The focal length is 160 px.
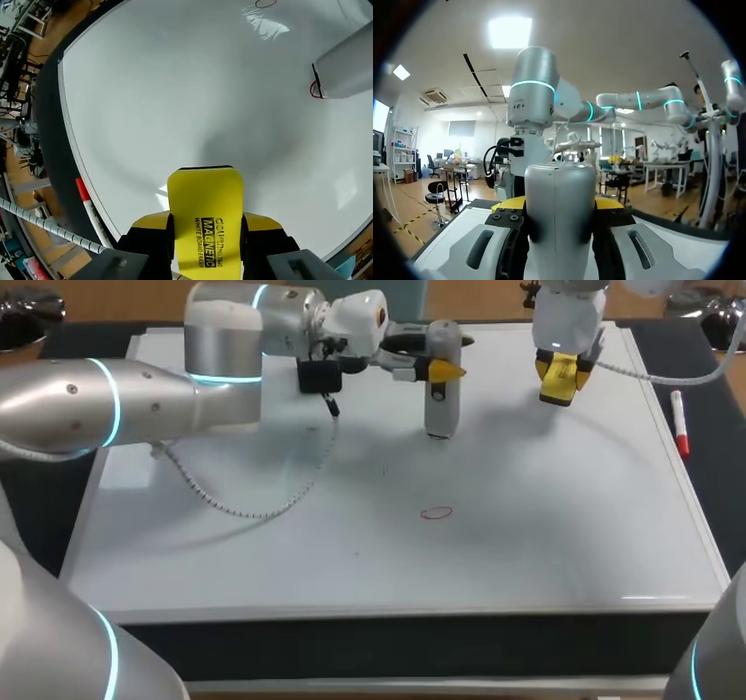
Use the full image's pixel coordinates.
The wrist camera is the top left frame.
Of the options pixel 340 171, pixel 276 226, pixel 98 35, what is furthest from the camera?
pixel 98 35

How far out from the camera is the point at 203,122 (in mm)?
176

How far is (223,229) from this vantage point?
0.090m

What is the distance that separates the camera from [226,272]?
3.36 inches

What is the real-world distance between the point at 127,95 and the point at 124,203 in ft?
0.470

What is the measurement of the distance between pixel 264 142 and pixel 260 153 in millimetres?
12

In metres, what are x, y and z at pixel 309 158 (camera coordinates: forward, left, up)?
(0.150, -0.146, -0.022)

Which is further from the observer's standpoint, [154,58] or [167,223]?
[154,58]

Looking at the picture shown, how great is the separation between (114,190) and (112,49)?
8.27 inches

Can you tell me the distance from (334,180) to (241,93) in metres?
0.173

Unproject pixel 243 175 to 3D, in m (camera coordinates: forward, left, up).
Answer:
(0.167, -0.062, -0.039)

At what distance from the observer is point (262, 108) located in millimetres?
163

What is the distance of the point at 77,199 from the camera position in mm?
221

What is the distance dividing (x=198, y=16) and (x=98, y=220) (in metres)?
0.341

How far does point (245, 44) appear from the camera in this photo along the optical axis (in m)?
0.167

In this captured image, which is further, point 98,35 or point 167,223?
point 98,35

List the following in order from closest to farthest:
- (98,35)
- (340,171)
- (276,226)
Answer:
(276,226) < (340,171) < (98,35)

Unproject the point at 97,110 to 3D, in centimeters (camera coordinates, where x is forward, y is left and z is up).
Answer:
(20.7, 13.1, 4.3)

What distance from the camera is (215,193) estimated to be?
0.094 meters

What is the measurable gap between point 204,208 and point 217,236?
0.074 ft

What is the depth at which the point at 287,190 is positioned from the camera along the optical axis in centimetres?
15.5

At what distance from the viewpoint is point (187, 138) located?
18.0cm

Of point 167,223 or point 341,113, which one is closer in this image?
point 167,223
